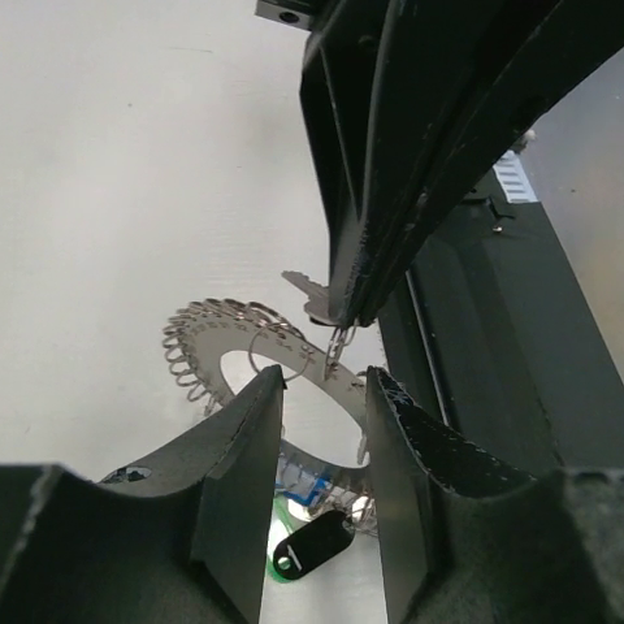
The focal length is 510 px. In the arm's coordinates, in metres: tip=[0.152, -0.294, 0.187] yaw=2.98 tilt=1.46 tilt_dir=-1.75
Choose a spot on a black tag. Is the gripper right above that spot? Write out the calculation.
Black tag: pixel (320, 540)
Going straight down, the gripper lands at: (288, 511)
Gap right in the picture ≈ 0.018 m
Gap up in the picture ≈ -0.016 m
Picture right, in the arm's axes = (cos(yaw), sin(yaw)) = (cos(2.98), sin(2.98)) = (-0.987, 0.161)
Picture up, in the arm's axes = (-sin(yaw), cos(yaw)) = (-0.161, -0.987)
Move = gap right × picture right + gap up × picture up = 0.018 × (-0.987, 0.161) + (-0.016) × (-0.161, -0.987) = (-0.015, 0.019) m
Goal = tip + move = (0.152, -0.294) + (-0.015, 0.019) = (0.137, -0.275) m
Distance to move = √((-0.015)² + 0.019²) = 0.024 m
Lined up (within 0.02 m)? 0.024 ≥ 0.02, so no
